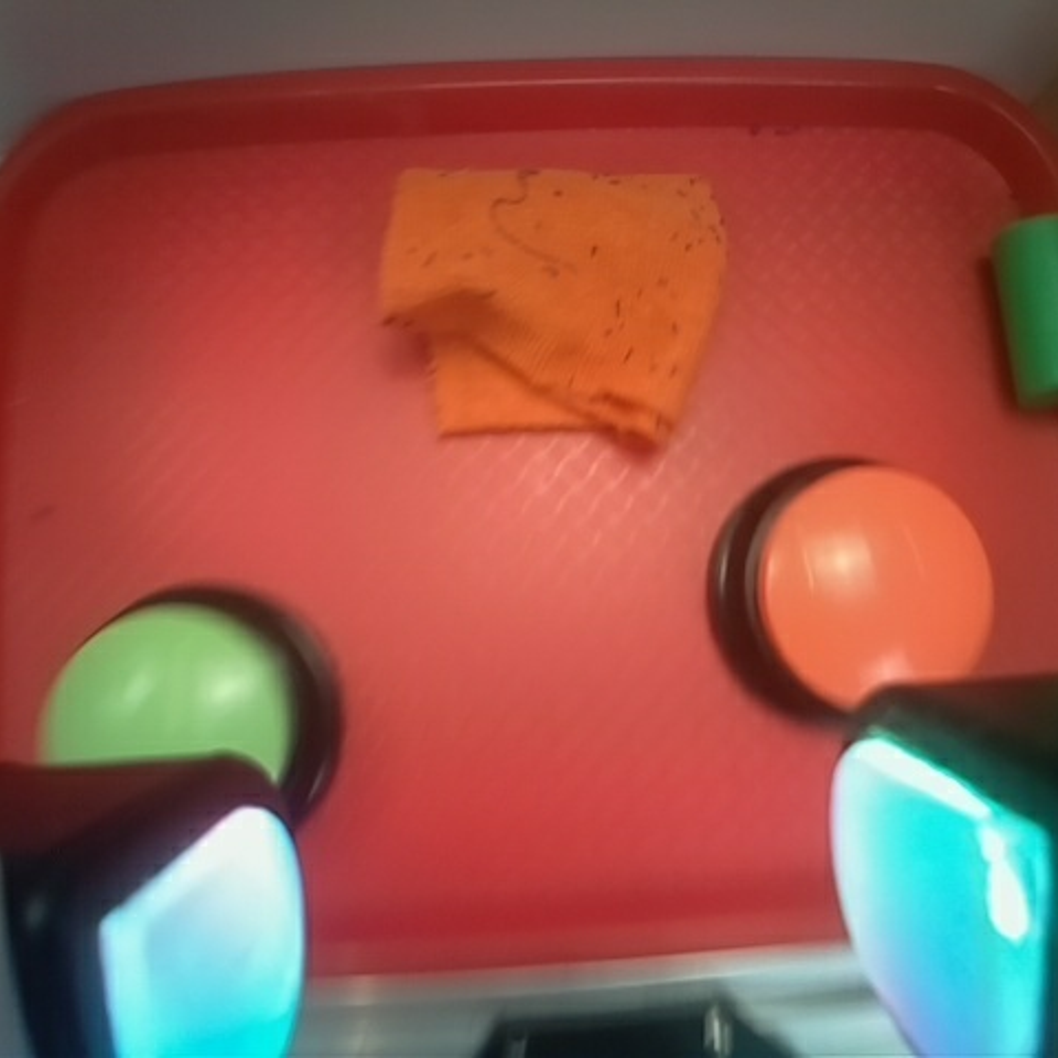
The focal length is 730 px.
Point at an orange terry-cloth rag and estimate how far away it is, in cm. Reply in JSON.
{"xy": [560, 292], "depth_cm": 22.3}
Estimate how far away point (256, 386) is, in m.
0.240
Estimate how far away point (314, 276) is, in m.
0.246
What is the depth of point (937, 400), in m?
0.253
